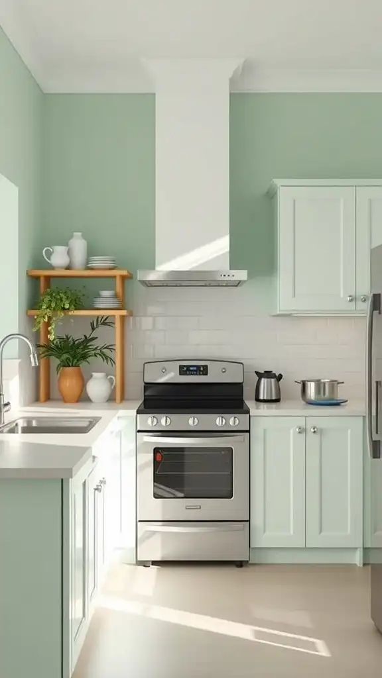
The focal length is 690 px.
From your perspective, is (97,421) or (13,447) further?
(97,421)

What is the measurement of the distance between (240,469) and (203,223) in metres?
1.55

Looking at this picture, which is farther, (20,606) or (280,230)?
(280,230)

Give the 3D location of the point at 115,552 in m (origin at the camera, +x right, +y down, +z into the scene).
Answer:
(-0.46, 1.30, 4.22)

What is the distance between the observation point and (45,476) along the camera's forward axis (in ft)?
7.75

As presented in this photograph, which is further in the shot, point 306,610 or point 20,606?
point 306,610

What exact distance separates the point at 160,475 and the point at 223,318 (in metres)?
1.22

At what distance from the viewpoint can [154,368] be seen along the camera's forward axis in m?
4.58

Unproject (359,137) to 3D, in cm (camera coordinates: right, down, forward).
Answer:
(115, -138, 474)

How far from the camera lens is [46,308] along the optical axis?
4305 mm

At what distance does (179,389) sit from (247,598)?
145cm

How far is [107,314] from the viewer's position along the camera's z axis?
4410mm

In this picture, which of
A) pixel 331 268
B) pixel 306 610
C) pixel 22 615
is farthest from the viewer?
pixel 331 268

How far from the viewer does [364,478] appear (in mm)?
4152

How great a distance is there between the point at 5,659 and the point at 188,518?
1.83 m

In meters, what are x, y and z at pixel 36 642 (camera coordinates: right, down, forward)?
(-0.53, 1.05, 2.40)

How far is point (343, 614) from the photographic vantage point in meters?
3.45

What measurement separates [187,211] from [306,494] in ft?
6.24

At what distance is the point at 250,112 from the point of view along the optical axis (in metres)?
4.75

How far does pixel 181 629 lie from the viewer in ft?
10.7

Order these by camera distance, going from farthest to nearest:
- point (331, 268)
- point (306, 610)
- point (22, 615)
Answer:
point (331, 268) > point (306, 610) > point (22, 615)

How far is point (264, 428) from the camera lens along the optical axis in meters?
4.14

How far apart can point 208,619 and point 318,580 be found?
0.87 metres
